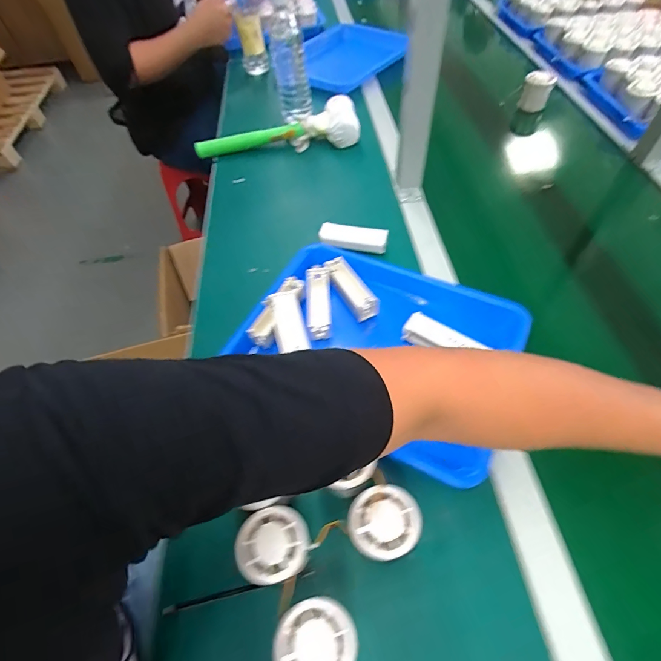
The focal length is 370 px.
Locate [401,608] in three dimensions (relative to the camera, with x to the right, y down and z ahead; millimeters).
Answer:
(64, 252, 330)

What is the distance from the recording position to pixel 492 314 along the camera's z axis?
0.490 meters

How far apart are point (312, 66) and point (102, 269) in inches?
52.43

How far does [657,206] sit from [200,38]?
3.779ft

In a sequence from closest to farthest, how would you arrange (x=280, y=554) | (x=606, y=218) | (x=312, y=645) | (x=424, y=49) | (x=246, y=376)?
1. (x=246, y=376)
2. (x=312, y=645)
3. (x=280, y=554)
4. (x=424, y=49)
5. (x=606, y=218)

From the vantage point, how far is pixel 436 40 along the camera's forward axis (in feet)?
1.571

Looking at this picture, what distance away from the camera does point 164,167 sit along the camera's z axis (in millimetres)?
1355

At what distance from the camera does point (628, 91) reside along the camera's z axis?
692 millimetres

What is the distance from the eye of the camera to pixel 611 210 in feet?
2.532

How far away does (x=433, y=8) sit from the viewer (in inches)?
17.49

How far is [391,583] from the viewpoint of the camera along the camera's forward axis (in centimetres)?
34.1

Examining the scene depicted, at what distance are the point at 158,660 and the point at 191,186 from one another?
1.432 meters

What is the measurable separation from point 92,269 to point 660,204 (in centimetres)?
201.6

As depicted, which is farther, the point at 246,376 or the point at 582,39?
the point at 582,39

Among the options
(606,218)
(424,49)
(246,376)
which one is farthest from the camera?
(606,218)

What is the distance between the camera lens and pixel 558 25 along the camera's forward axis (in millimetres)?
866

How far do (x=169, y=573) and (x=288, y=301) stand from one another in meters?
0.325

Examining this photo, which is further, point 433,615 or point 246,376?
point 433,615

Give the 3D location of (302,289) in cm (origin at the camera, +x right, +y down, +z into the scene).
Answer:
(-3.9, -5.8, 52.2)

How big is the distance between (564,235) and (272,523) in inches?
40.64

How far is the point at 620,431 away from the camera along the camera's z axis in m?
0.278

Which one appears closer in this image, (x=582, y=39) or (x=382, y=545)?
(x=382, y=545)

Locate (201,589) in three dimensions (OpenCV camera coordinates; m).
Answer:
(-0.125, 0.251, 0.355)
